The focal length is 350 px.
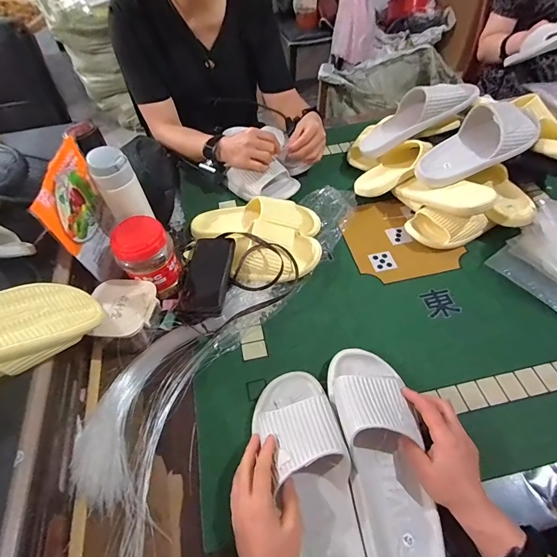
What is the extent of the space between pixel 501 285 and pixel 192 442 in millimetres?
560

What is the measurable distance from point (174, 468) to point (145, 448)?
0.052 metres

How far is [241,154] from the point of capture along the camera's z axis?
0.763 m

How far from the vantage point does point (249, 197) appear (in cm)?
80.8

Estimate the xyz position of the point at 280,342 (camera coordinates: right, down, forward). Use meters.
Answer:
(0.003, 0.107, 0.594)

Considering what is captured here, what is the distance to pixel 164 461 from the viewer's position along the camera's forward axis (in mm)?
486

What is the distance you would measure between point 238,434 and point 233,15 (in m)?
0.988

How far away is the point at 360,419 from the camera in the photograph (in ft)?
1.411

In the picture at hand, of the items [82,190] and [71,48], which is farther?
[71,48]

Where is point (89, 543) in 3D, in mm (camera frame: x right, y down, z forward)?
(-233, 326, 436)

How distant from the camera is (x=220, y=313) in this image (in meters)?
0.597

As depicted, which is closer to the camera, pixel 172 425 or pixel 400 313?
pixel 172 425

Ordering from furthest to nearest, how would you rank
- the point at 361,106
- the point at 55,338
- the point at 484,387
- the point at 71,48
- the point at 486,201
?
1. the point at 71,48
2. the point at 361,106
3. the point at 486,201
4. the point at 484,387
5. the point at 55,338

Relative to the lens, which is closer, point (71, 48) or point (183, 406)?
point (183, 406)

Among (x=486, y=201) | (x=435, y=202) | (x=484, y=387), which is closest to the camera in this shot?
(x=484, y=387)

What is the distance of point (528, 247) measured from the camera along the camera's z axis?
24.36 inches

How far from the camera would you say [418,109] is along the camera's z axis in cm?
74.9

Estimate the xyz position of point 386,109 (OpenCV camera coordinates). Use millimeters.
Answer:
(338, -527, 1107)

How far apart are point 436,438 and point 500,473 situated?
0.107 m

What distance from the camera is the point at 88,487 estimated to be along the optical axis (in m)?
0.461

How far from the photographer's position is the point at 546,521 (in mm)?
431

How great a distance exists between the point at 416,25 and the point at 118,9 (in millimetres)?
2086
